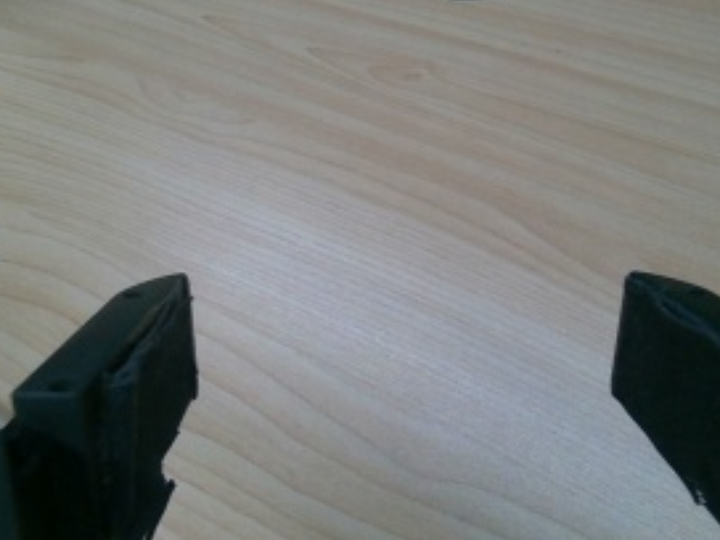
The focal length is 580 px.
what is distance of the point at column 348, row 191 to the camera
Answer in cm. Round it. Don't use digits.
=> twenty-five centimetres
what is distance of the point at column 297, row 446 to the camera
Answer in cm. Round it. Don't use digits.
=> nineteen centimetres
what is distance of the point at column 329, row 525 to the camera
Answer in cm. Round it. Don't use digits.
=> eighteen centimetres
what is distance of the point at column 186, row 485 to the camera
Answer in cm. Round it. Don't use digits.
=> nineteen centimetres
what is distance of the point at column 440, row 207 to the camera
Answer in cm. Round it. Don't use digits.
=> twenty-five centimetres
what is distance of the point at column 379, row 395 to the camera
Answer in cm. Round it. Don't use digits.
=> twenty centimetres
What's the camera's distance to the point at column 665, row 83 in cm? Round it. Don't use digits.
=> twenty-eight centimetres
